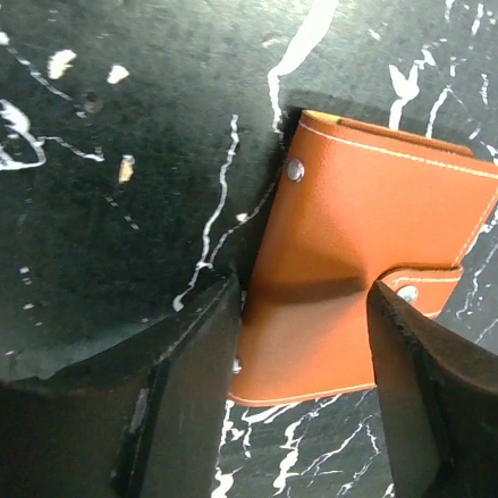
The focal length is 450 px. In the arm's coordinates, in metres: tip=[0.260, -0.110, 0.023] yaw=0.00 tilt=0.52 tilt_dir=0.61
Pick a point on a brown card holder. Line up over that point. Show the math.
Brown card holder: pixel (388, 205)
Where the gripper would land: (300, 285)
Error right in the picture ≈ 0.026 m
Error up in the picture ≈ 0.029 m
Picture right, in the arm's axes = (cos(yaw), sin(yaw)) = (cos(0.00), sin(0.00)) = (1.000, 0.000)
Picture up, in the arm's axes = (-sin(yaw), cos(yaw)) = (0.000, 1.000)
Move = error right × picture right + error up × picture up = 0.026 × (1.000, 0.000) + 0.029 × (0.000, 1.000) = (0.026, 0.029) m
Goal = tip + move = (0.260, -0.110) + (0.026, 0.029) = (0.286, -0.081) m
Distance to move = √(0.026² + 0.029²) = 0.039 m
Already lined up (within 0.02 m)? 0.039 ≥ 0.02, so no
